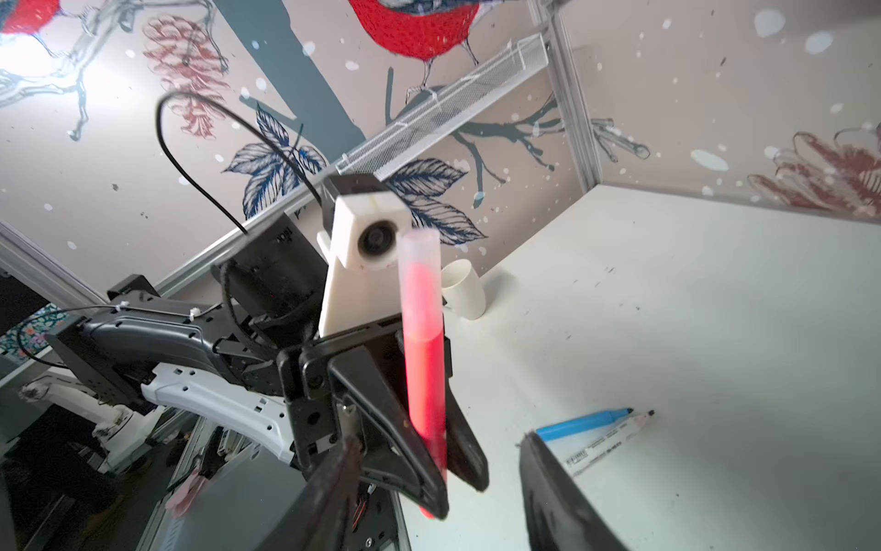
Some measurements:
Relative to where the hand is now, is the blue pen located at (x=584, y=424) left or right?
Right.
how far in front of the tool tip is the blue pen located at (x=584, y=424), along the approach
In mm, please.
Around 205 millimetres.
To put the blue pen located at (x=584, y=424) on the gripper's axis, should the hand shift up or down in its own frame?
Down.
